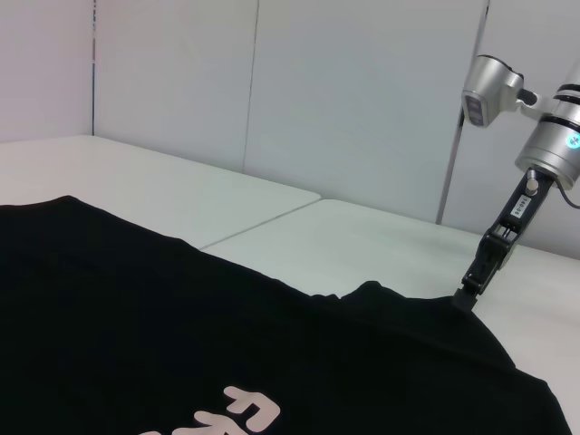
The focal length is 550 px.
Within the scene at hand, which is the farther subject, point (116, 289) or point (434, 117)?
point (434, 117)

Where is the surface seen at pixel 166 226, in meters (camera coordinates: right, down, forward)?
(-0.151, 0.007, 0.711)

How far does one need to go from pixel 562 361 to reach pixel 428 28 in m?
0.52

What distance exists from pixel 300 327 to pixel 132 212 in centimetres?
34.9

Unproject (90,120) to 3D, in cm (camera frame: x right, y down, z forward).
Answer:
(-39.8, -20.8, 114.5)

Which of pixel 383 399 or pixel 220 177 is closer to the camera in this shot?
pixel 383 399

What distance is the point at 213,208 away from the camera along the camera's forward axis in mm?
802

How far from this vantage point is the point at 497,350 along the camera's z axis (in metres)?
0.49

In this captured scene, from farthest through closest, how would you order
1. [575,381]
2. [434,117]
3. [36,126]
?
1. [36,126]
2. [434,117]
3. [575,381]

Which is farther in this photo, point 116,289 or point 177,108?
point 177,108

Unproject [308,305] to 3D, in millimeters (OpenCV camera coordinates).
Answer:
(24, 81, 526)

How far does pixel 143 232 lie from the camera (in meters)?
0.66

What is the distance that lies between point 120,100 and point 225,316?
0.74 metres

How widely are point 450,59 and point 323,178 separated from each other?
276 millimetres

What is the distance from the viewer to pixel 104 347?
0.43 meters

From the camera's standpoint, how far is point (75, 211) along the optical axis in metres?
0.70

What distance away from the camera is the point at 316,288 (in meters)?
0.59

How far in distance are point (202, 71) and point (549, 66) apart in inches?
22.46

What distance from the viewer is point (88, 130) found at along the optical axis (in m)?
1.15

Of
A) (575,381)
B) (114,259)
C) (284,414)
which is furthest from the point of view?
(114,259)

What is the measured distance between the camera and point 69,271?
546mm

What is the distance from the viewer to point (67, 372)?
398mm

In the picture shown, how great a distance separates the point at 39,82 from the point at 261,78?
41.7 cm
